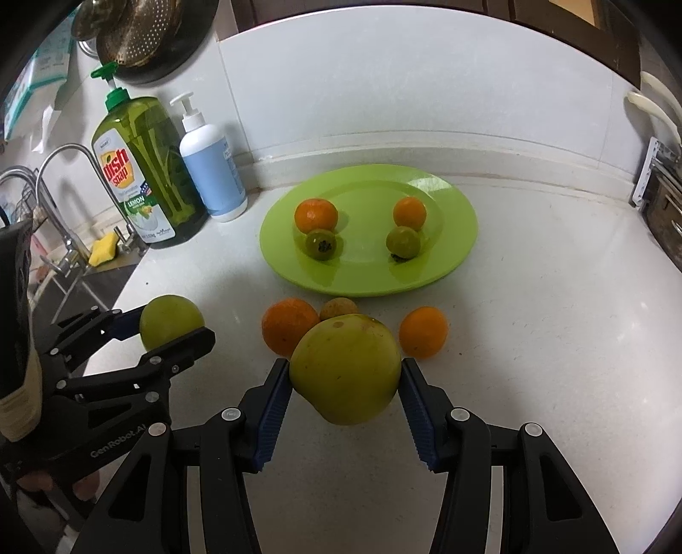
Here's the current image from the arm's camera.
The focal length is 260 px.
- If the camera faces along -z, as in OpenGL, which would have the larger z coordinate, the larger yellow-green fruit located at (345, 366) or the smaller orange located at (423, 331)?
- the larger yellow-green fruit
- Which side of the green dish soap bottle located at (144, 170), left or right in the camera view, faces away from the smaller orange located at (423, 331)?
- left
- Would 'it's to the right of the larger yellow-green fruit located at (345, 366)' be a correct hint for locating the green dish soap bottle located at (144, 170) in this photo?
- no
